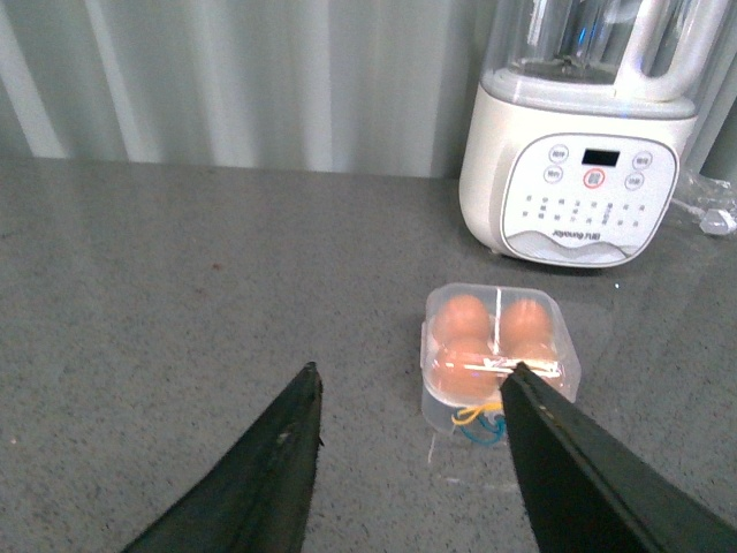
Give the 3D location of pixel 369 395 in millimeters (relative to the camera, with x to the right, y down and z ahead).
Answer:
(1, 82, 336)

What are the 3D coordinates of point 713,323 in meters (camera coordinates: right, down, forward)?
(0.327, 0.037, 0.431)

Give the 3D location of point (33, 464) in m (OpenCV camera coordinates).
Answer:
(-0.205, 0.111, 0.280)

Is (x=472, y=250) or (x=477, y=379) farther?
(x=472, y=250)

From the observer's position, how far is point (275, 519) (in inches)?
2.68

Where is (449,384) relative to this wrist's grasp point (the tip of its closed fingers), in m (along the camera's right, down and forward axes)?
(0.043, 0.042, 0.187)

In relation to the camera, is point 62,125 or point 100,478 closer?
point 100,478

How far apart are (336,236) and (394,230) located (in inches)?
2.79

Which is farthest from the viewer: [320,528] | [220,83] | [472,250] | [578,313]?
[220,83]

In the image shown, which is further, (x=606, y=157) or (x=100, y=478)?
(x=606, y=157)

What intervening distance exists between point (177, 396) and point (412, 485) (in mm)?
177

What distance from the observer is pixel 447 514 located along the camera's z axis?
263 mm

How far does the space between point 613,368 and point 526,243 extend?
14.3 cm

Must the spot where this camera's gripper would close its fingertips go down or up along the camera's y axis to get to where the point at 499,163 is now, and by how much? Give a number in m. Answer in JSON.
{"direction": "up", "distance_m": 0.137}

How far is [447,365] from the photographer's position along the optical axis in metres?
0.289

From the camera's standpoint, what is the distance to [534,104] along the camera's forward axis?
41.1 cm

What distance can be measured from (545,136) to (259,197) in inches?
14.97

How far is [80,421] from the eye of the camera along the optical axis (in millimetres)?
308

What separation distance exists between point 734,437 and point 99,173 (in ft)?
2.626

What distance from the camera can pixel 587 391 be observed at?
1.152 feet

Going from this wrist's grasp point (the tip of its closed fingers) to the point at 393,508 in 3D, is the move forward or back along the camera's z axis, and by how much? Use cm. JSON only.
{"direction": "forward", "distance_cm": 16.3}

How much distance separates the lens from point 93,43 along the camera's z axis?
2.067 ft

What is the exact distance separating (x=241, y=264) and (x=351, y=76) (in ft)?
1.088

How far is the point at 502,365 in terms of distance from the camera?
0.293 m

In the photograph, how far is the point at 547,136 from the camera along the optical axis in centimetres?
40.4

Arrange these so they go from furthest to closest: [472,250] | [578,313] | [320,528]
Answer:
[472,250]
[578,313]
[320,528]

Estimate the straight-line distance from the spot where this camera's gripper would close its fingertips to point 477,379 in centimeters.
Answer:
19.7
